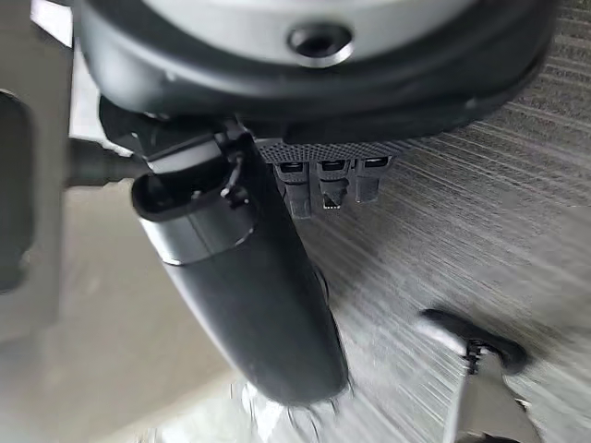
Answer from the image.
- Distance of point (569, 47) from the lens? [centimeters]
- The estimated depth of point (569, 47) from the camera is 42.7cm.
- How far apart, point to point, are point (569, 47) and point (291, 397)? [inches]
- In the real scene, point (569, 47) and point (291, 397) are separated by 25.6in, point to point.
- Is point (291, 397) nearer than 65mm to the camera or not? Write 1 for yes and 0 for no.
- 0
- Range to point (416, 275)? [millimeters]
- Point (416, 275) is at a depth of 647mm.
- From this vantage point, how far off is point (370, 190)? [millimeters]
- Point (370, 190) has a depth from the camera of 152mm.
